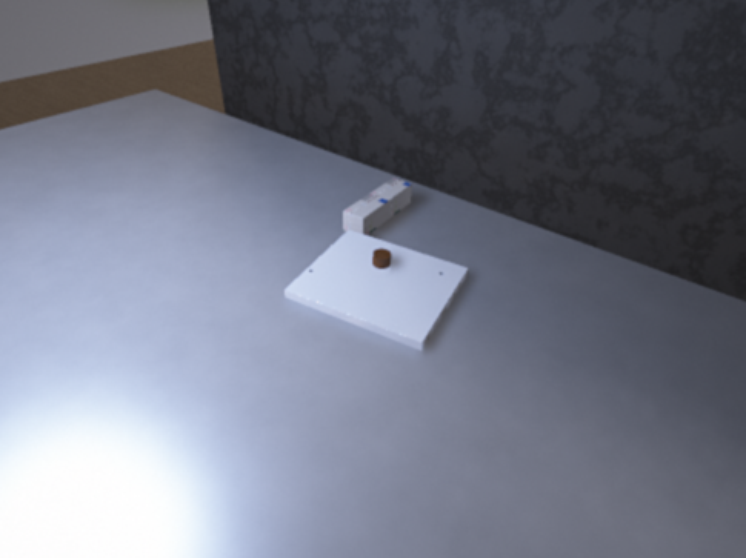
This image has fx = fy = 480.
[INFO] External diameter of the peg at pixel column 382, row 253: 1 in
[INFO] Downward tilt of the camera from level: 39 degrees
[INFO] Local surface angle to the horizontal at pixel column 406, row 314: 0 degrees
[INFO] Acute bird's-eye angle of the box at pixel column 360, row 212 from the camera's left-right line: 55 degrees
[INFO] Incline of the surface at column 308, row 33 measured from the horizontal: 90 degrees
